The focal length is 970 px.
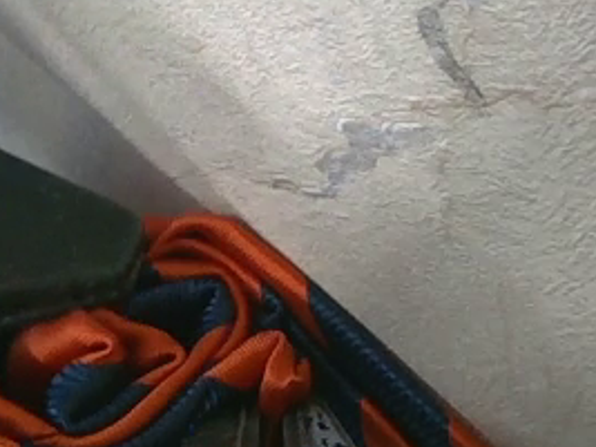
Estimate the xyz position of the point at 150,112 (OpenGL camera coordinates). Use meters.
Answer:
(-0.022, 0.017, -0.145)

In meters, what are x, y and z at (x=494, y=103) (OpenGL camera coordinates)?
(0.021, 0.013, -0.101)

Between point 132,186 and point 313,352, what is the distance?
43mm

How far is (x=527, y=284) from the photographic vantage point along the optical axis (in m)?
0.113

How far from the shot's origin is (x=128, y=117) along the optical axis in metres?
0.150

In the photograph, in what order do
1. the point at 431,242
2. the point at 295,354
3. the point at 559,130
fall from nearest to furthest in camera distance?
the point at 559,130 → the point at 431,242 → the point at 295,354

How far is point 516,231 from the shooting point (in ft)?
0.358

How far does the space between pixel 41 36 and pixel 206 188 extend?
0.038 metres

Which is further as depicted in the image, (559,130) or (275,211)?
(275,211)

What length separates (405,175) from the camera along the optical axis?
11.6 cm

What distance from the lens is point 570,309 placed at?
110mm

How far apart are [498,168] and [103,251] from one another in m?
0.055

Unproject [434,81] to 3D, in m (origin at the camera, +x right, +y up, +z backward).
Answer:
(0.015, 0.016, -0.105)

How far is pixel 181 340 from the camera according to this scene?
142 mm

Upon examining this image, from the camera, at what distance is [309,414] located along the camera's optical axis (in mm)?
125

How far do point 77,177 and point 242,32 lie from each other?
0.061m

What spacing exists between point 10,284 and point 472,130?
61 millimetres

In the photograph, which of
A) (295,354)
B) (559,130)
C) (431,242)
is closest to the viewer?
(559,130)

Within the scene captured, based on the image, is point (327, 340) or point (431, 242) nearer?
point (431, 242)

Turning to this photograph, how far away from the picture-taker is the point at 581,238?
0.103 meters

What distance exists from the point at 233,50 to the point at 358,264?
33 millimetres

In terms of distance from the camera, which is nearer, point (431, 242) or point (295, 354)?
point (431, 242)

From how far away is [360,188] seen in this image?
12.3 centimetres
